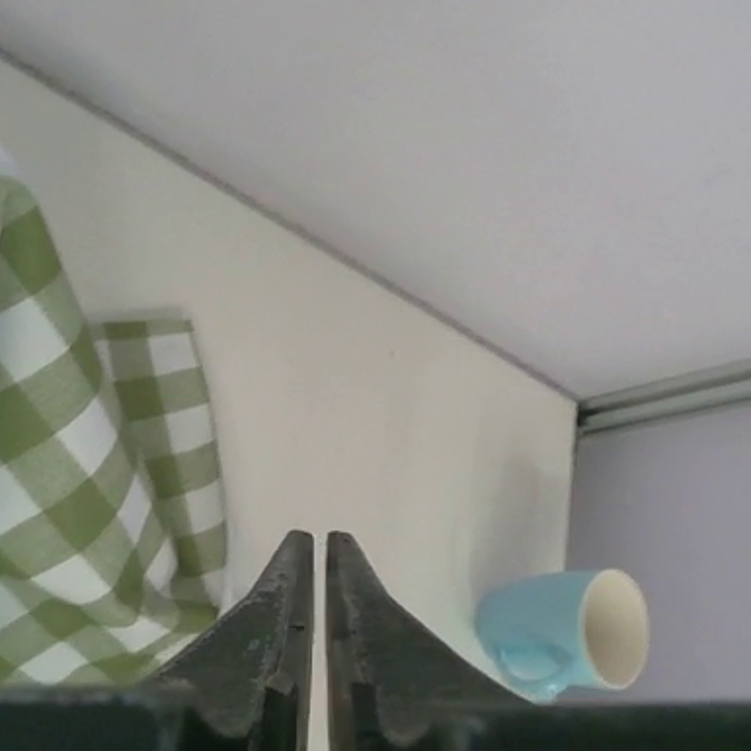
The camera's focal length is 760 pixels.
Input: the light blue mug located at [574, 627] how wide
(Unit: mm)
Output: 77 mm
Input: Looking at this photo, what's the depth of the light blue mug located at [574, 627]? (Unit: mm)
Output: 509 mm
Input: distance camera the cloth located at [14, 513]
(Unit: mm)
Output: 330 mm
